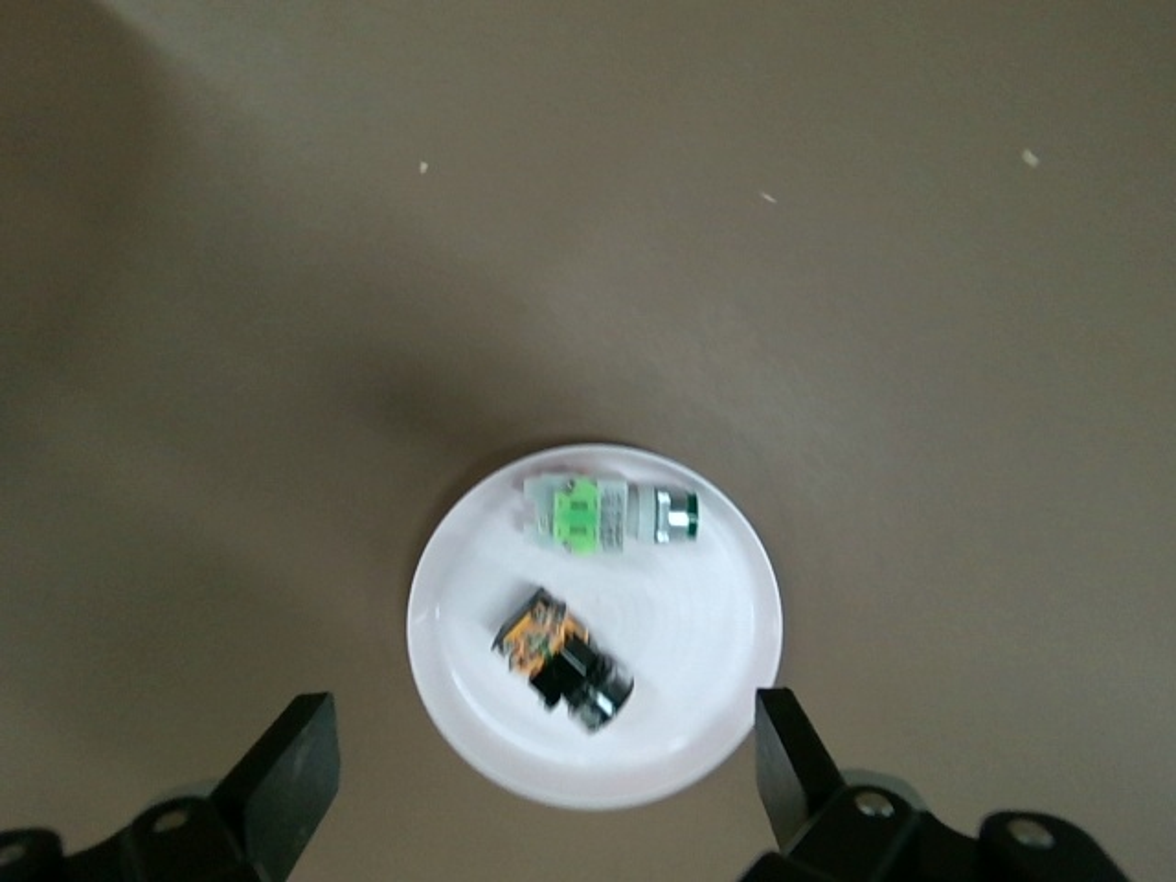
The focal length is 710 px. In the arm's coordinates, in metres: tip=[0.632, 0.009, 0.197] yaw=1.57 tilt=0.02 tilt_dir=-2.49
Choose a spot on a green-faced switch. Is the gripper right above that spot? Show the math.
Green-faced switch: pixel (607, 517)
Spot straight below the gripper: (569, 535)
Error right in the image ≈ 0.017 m
Error up in the image ≈ 0.008 m
Image right, in the arm's axes = (cos(yaw), sin(yaw)) = (cos(1.57), sin(1.57)) = (0.001, 1.000)
Image up, in the arm's axes = (-sin(yaw), cos(yaw)) = (-1.000, 0.001)
Move = error right · image right + error up · image up = 0.017 · (0.001, 1.000) + 0.008 · (-1.000, 0.001) = (-0.008, 0.017) m
Target = tip + move = (0.632, 0.009) + (-0.008, 0.017) = (0.624, 0.026) m
Distance to move = √((-0.008)² + 0.017²) = 0.019 m
Lined up (within 0.02 m)? 0.019 < 0.02, so yes
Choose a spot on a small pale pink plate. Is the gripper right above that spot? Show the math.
Small pale pink plate: pixel (708, 644)
Spot straight below the gripper: (569, 535)
Error right in the image ≈ 0.068 m
Error up in the image ≈ -0.064 m
Image right, in the arm's axes = (cos(yaw), sin(yaw)) = (cos(1.57), sin(1.57)) = (0.001, 1.000)
Image up, in the arm's axes = (-sin(yaw), cos(yaw)) = (-1.000, 0.001)
Move = error right · image right + error up · image up = 0.068 · (0.001, 1.000) + (-0.064) · (-1.000, 0.001) = (0.064, 0.068) m
Target = tip + move = (0.632, 0.009) + (0.064, 0.068) = (0.696, 0.077) m
Distance to move = √(0.064² + 0.068²) = 0.093 m
Lined up (within 0.02 m)? 0.093 ≥ 0.02, so no
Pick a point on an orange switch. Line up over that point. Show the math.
Orange switch: pixel (561, 655)
Spot straight below the gripper: (569, 535)
Error right in the image ≈ -0.005 m
Error up in the image ≈ -0.058 m
Image right, in the arm's axes = (cos(yaw), sin(yaw)) = (cos(1.57), sin(1.57)) = (0.001, 1.000)
Image up, in the arm's axes = (-sin(yaw), cos(yaw)) = (-1.000, 0.001)
Move = error right · image right + error up · image up = -0.005 · (0.001, 1.000) + (-0.058) · (-1.000, 0.001) = (0.058, -0.005) m
Target = tip + move = (0.632, 0.009) + (0.058, -0.005) = (0.690, 0.004) m
Distance to move = √(0.058² + (-0.005)²) = 0.058 m
Lined up before moving (within 0.02 m)? 0.058 ≥ 0.02, so no
